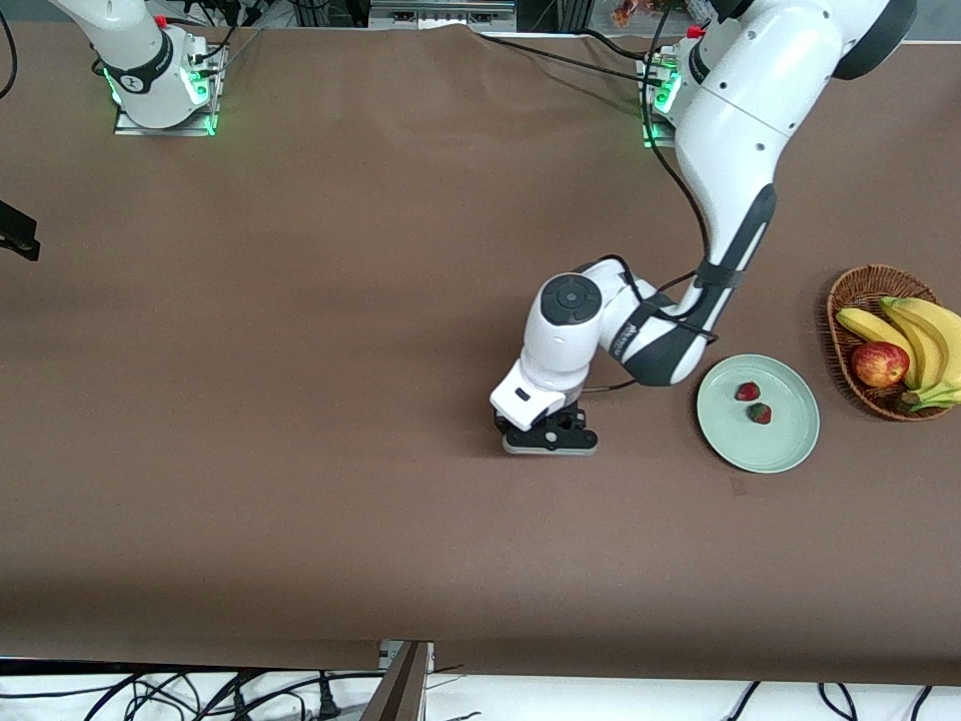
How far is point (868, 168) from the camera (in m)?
1.232
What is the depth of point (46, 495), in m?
1.035
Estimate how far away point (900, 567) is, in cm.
100.5
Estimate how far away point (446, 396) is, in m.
1.091
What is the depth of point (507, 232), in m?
1.189
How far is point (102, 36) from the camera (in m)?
1.059
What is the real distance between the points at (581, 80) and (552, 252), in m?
0.387
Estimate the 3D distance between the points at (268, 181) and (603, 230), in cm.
62.5
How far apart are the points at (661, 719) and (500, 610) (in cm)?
27.2
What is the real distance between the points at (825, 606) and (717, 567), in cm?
16.7
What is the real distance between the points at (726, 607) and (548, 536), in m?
0.282
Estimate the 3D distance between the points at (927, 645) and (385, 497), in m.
0.838
